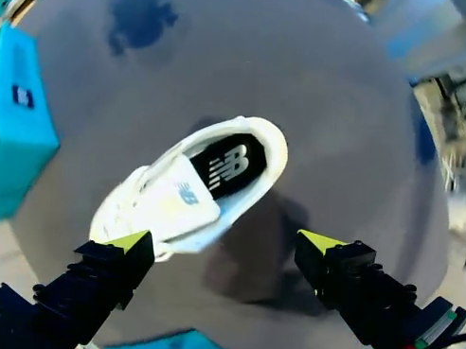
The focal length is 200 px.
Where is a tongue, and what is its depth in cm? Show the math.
Location: (179, 199)
Opposite edges: (152, 181), (186, 233)
Span in the image = sqrt((186 - 152)**2 + (233 - 181)**2) = 62 px
True span ~ 5.6 cm
Depth = focal length * true span / span in the image = 200 * 5.6 / 62 = 18.1 cm
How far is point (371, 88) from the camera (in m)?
0.274
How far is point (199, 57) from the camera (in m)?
0.272
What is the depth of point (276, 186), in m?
0.268
